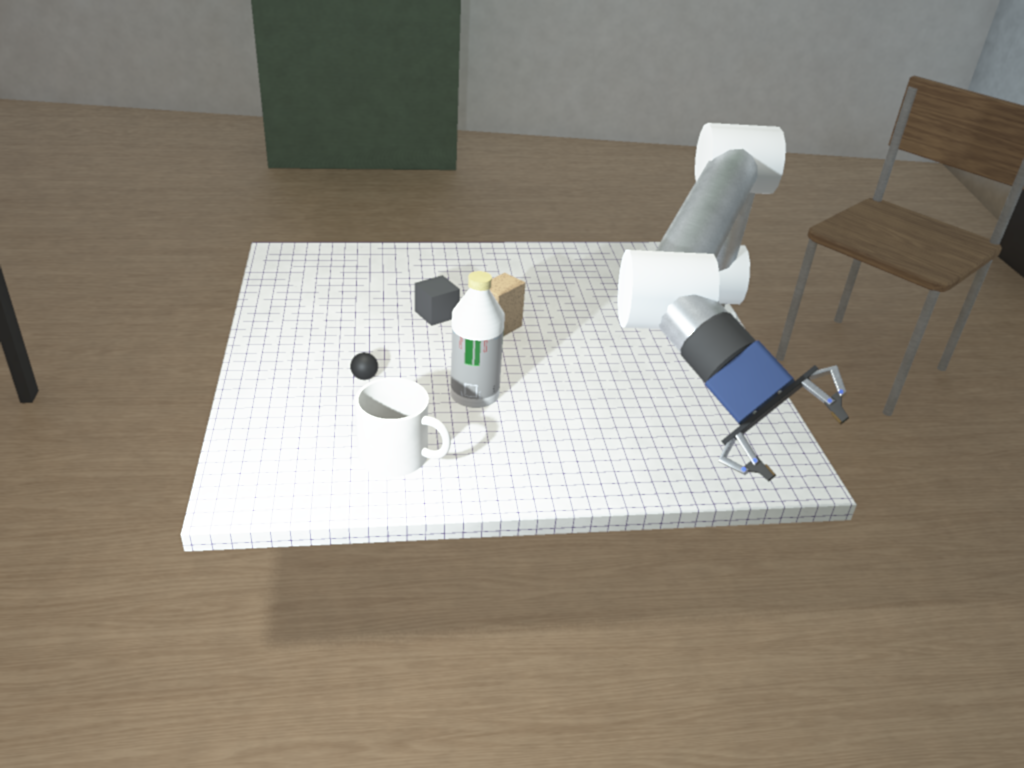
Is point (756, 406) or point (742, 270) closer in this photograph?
point (756, 406)

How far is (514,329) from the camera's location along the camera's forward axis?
1388mm

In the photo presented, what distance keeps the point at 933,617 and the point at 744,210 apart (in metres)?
1.289

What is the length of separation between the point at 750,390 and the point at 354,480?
482 millimetres

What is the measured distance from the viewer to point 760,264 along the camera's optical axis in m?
3.454

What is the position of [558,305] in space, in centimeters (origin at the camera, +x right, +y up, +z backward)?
(7.7, 13.0, -146.3)

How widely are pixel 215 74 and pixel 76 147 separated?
2.498 ft

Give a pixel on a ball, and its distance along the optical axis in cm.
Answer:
(364, 366), 123.2 cm

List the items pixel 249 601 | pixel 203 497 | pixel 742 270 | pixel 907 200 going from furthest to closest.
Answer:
1. pixel 907 200
2. pixel 249 601
3. pixel 742 270
4. pixel 203 497

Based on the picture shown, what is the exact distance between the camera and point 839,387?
0.939 metres

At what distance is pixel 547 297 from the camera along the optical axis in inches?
58.34

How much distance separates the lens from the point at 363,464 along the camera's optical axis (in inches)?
43.46

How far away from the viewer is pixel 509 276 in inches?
53.79

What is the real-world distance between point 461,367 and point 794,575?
1292 millimetres

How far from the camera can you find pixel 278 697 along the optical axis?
1771 mm

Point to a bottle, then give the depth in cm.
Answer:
[477, 345], 116.2 cm

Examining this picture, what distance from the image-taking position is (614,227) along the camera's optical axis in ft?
11.954

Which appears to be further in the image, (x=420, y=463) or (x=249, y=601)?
(x=249, y=601)

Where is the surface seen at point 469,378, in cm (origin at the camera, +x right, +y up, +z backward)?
(-5.7, 0.7, -119.3)
